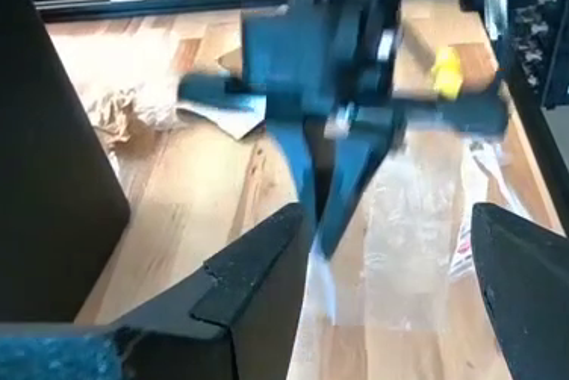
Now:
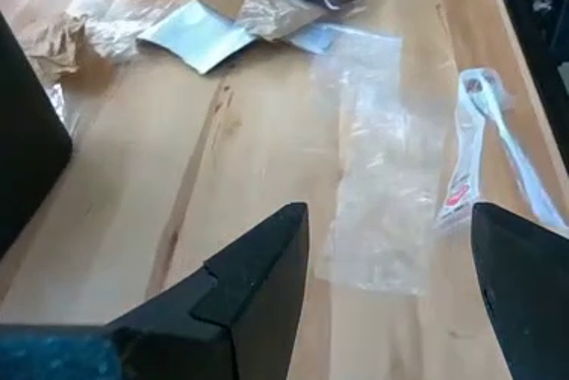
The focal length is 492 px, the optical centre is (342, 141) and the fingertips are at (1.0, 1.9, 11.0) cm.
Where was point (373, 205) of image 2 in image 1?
[395, 254]
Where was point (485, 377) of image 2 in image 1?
out of view
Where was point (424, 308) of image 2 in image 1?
[444, 343]
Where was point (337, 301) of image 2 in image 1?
[370, 341]
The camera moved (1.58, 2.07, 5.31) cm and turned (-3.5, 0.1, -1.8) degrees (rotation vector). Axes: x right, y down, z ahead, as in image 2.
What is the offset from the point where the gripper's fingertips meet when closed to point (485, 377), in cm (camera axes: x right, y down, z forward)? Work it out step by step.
In image 1: out of view, so can't triangulate
Estimated depth ≈ 22.0 cm
Right of the camera = (x - centre x) * depth / focal length = (485 - 342) * 22.0 / 492 = 6.4 cm
Down from the camera = (y - centre y) * depth / focal length = (377 - 141) * 22.0 / 492 = 10.6 cm
From the fingertips = (right, down, depth) - fingertips = (6.4, 10.6, 22.0) - (1.0, 1.9, 11.0) = (5.4, 8.7, 11.0) cm
Between the fingers? no
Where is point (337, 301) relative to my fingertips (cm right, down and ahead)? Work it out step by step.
In image 1: (370, 341)
Lens distortion: small
Without the rotation = (370, 341) rotated by (3.5, -0.1, 1.8) degrees = (363, 308)
Shift in x = 363 - 337 = 26 px
Pixels from centre = 363 - 342 = 21 px
Depth = (focal length * move right - pixels from centre * move ahead) / shift = (492 * 1.58 - 21 * 5.31) / 26 = (777.36 - 111.51) / 26 = 665.85 / 26 = 25.6 cm
Right of the camera = (x - centre x) * depth / focal length = (337 - 342) * 25.6 / 492 = -0.3 cm
Down from the camera = (y - centre y) * depth / focal length = (301 - 141) * 25.6 / 492 = 8.3 cm
From the fingertips = (right, down, depth) - fingertips = (-0.3, 8.3, 25.6) - (1.0, 1.9, 11.0) = (-1.3, 6.4, 14.6) cm
Between the fingers? no
